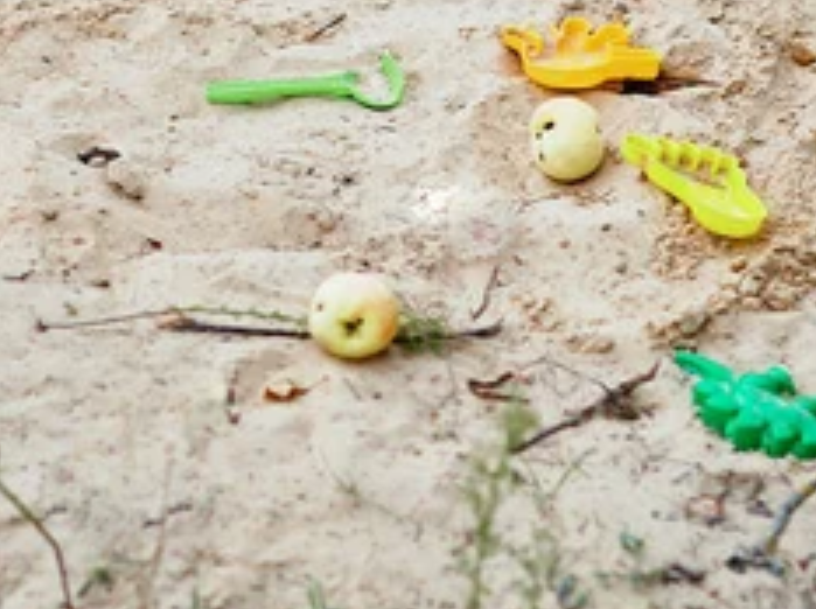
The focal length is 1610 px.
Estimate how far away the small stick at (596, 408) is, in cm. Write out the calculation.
Endpoints: (510, 451), (658, 375)
Real size ≈ 26.3 cm
Size in pixels = √((658 − 510)² + (451 − 375)²) = 166 px
Depth = focal length × real size ÷ size in pixels = 1610 × 26.3 ÷ 166 = 255.1 cm
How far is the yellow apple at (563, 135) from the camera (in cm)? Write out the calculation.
Endpoints: (567, 95), (567, 185)
Real size ≈ 17.0 cm
Size in pixels = 185 − 95 = 90 px
Depth = focal length × real size ÷ size in pixels = 1610 × 17.0 ÷ 90 = 304.1 cm
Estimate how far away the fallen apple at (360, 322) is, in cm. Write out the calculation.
Endpoints: (306, 318), (402, 318)
Real size ≈ 15.3 cm
Size in pixels = 402 − 306 = 96 px
Depth = focal length × real size ÷ size in pixels = 1610 × 15.3 ÷ 96 = 256.6 cm
